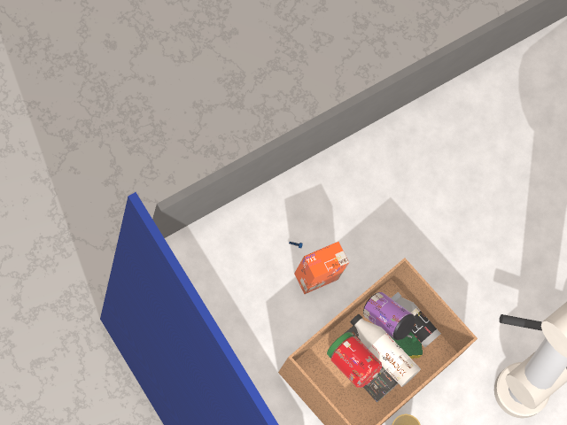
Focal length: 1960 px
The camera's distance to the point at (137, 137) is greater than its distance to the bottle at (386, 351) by 0.9m.
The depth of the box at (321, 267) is 4.7m.
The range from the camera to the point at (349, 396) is 4.8m.
